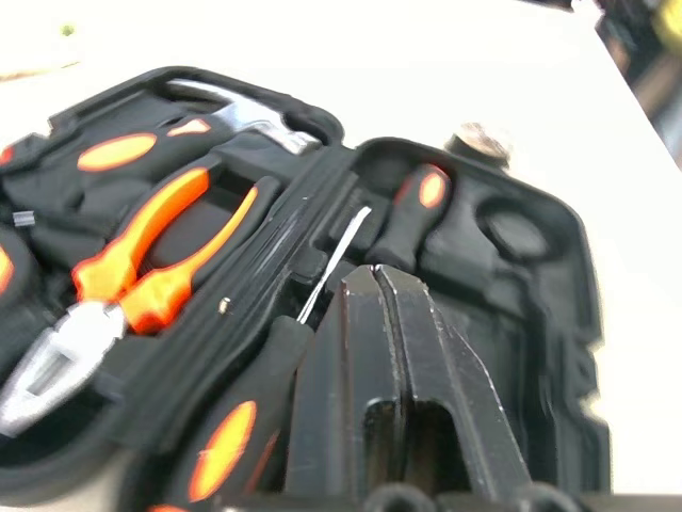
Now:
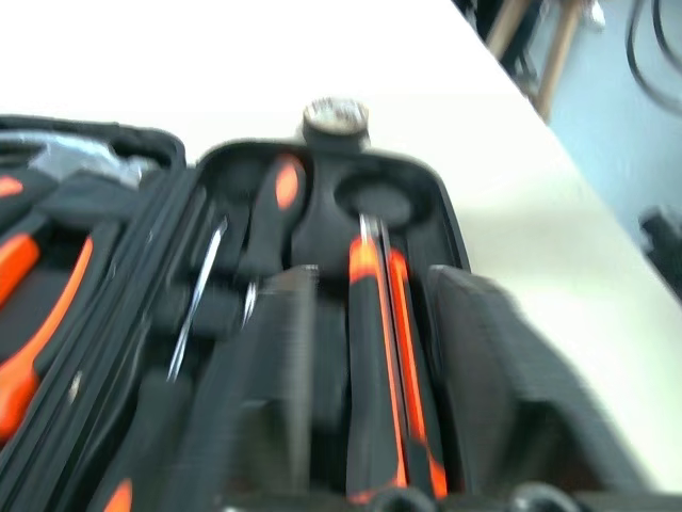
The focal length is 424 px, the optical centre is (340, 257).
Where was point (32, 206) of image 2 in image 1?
[211, 147]
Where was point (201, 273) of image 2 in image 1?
[338, 246]
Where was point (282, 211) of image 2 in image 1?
[422, 213]
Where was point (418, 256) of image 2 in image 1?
[546, 291]
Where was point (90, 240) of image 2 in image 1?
[255, 188]
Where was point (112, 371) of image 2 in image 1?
[253, 304]
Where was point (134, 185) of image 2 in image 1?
[296, 152]
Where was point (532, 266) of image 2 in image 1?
[658, 338]
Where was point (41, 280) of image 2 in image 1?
[205, 210]
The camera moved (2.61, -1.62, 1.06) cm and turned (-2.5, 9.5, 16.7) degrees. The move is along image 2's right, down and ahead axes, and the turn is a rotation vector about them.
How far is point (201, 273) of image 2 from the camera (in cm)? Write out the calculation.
In image 1: (338, 246)
Lens distortion: small
Without the rotation = (338, 246) rotated by (2.5, -9.5, -16.7) degrees = (262, 239)
Parallax in x = 262 - 201 = 61 px
Pixels from centre = 262 - 340 = -78 px
Depth = (focal length × move right - pixels from centre × move ahead) / parallax = (424 × 2.61 - (-78) × 1.06) / 61 = (1106.64 - (-82.68)) / 61 = 1189.32 / 61 = 19.5 cm
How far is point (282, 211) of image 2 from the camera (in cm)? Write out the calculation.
In image 1: (422, 213)
Lens distortion: small
Without the rotation = (422, 213) rotated by (2.5, -9.5, -16.7) degrees = (333, 184)
Parallax in x = 333 - 282 = 51 px
Pixels from centre = 333 - 340 = -7 px
Depth = (focal length × move right - pixels from centre × move ahead) / parallax = (424 × 2.61 - (-7) × 1.06) / 51 = (1106.64 - (-7.42)) / 51 = 1114.06 / 51 = 21.8 cm
